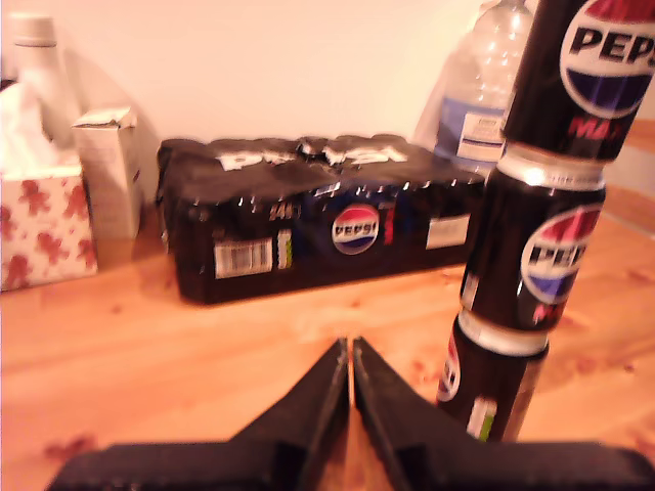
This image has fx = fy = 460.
Prompt: I want to know how far pixel (223,309) is from the camera. No need to be exact.
Response: approx. 499 millimetres

Prompt: I want to know how far pixel (251,179) is from the camera. No need to be exact.
Response: approx. 518 millimetres

Prompt: I want to know how far pixel (53,312) is from the camera. No need to be exact.
Response: approx. 473 millimetres

Prompt: I want to know how far pixel (144,314) is from the camera. No need to be exact.
Response: approx. 480 millimetres

Prompt: I want to know how far pixel (635,387) is from the camera. No need to be exact.
Response: approx. 435 millimetres

Prompt: I want to know how far pixel (25,289) is from the camera. No need to be exact.
Response: approx. 504 millimetres

Prompt: How far does pixel (457,212) lie from the point of view of this shot? No need to be exact.
Response: approx. 582 millimetres

Prompt: Please compute the straight-line distance between pixel (251,179) and pixel (25,289). No need to be exact.
Response: approx. 272 millimetres

